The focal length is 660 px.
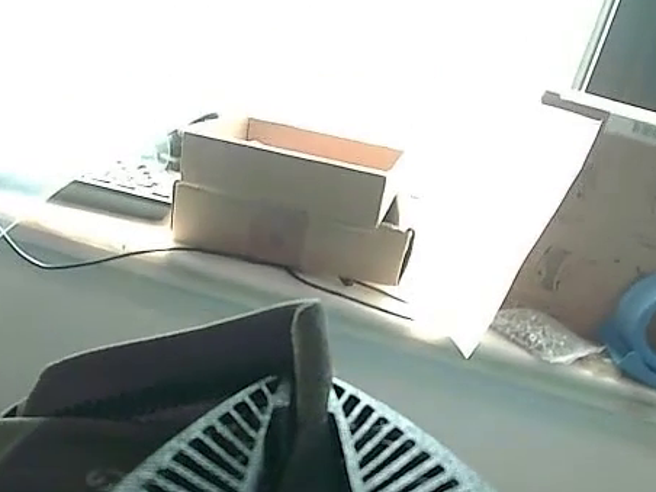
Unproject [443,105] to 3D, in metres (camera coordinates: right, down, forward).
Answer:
(0.152, -0.186, 0.880)

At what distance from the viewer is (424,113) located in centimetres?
88.3

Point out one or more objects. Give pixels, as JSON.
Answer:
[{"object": "shirt", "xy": [298, 351]}]

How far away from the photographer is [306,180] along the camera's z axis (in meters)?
0.602

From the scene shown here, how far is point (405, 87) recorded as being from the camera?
0.877 metres

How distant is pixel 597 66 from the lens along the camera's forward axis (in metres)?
0.838

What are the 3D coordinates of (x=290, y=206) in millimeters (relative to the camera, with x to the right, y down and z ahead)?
(-34, -36, 611)

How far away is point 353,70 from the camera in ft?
2.870

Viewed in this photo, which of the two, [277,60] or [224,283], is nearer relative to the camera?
[224,283]

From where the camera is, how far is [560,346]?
1.909ft

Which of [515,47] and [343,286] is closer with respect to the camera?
[343,286]

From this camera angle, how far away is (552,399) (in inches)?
21.52

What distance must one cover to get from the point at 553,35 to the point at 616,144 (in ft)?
1.047

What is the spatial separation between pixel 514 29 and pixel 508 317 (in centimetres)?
42.8

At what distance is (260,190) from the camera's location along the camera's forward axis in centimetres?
60.8

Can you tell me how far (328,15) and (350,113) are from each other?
0.126m

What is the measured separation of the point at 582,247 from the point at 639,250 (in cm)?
5.0

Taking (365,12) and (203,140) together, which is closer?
(203,140)
